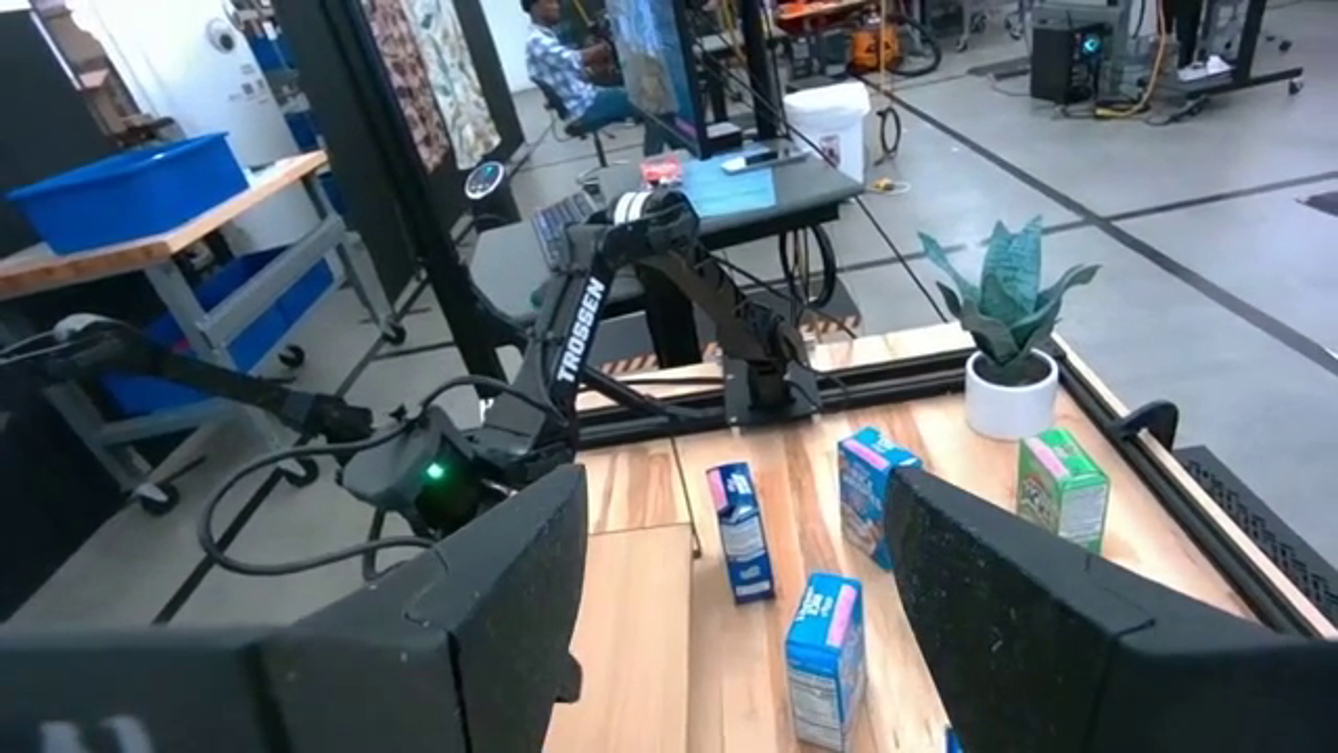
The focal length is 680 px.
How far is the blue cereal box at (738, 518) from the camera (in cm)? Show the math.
True size ≈ 13.6 cm
Endpoints: (728, 466), (755, 599)
Apparent size = √((755 - 728)² + (599 - 466)²) = 136 px
Depth = focal length × true size / apparent size = 680 × 13.6 / 136 = 68.0 cm
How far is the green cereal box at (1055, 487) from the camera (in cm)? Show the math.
True size ≈ 7.8 cm
Endpoints: (1019, 484), (1108, 493)
Apparent size = √((1108 - 1019)² + (493 - 484)²) = 89 px
Depth = focal length × true size / apparent size = 680 × 7.8 / 89 = 59.6 cm
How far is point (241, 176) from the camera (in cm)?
267.2
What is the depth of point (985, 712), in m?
0.077
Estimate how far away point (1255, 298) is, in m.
2.566
